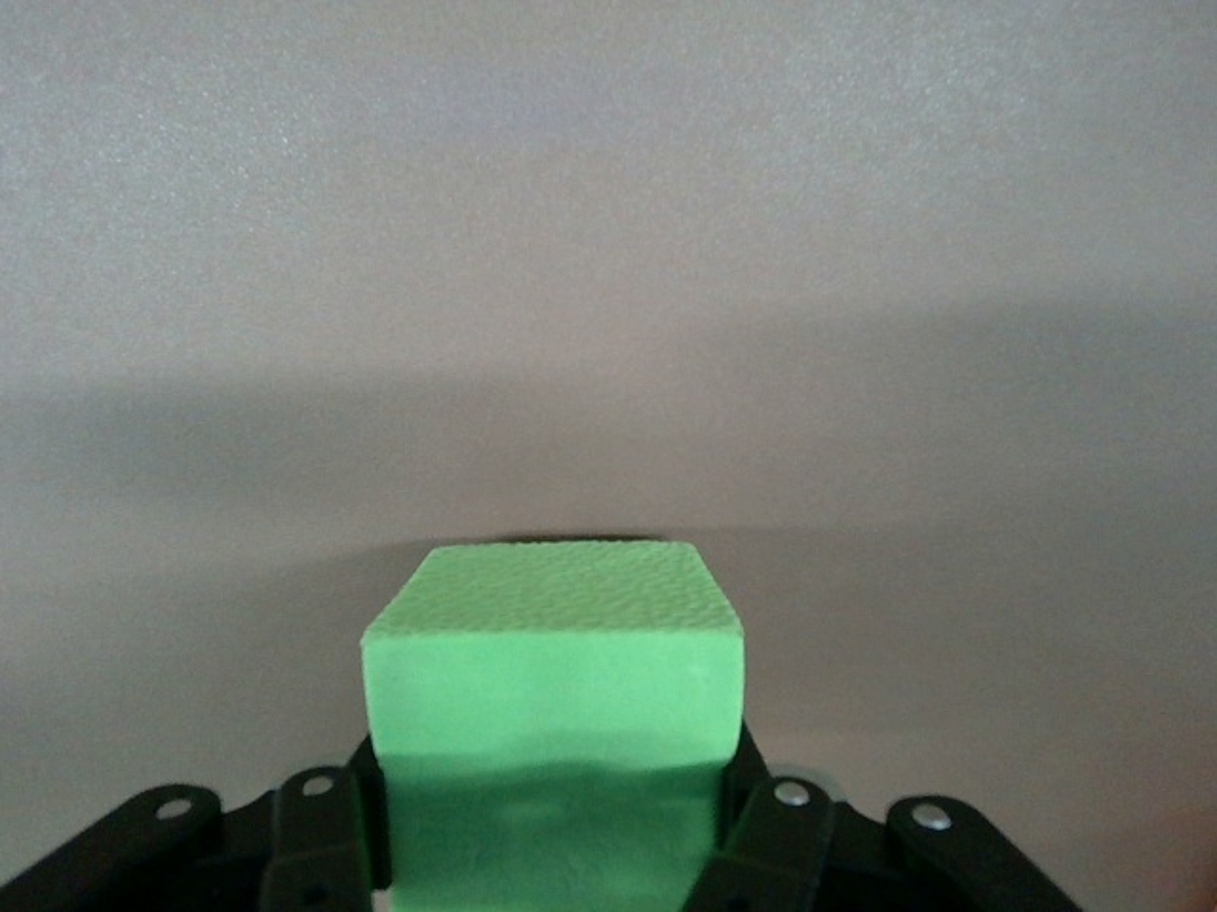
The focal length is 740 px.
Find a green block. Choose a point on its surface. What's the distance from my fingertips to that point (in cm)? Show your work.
Where the fingertips would meet: at (568, 742), depth ≈ 16.4 cm
Green block: at (556, 684), depth ≈ 11.5 cm
Ahead = object depth - fingertip depth = 11.5 - 16.4 = -4.9 cm
Right of the fingertips ≈ 0.1 cm
Down from the fingertips ≈ -2.8 cm
Distance = sqrt(ahead^2 + right^2 + down^2) = sqrt((-4.9)^2 + 0.1^2 + (-2.8)^2) = 5.6 cm
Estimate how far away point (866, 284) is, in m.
0.168
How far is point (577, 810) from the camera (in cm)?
11.9
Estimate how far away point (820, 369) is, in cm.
17.3
